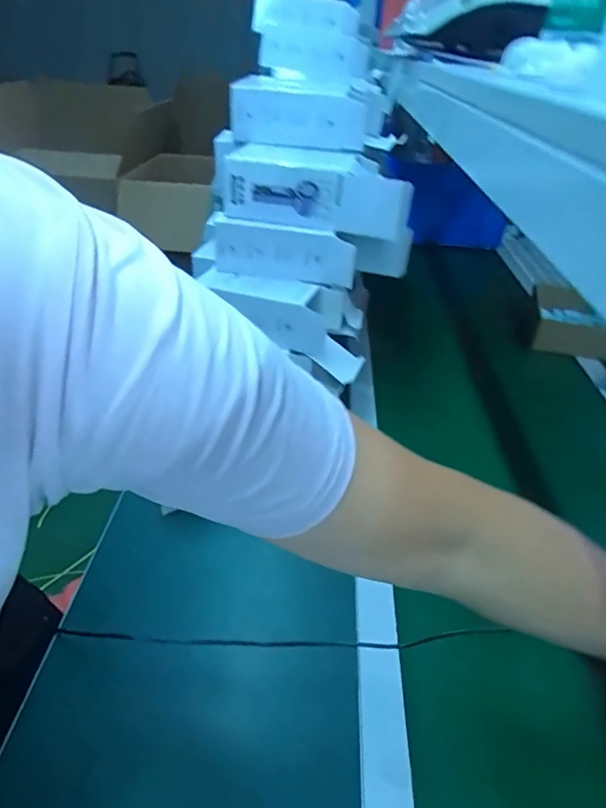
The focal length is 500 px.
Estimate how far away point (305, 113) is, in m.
0.700
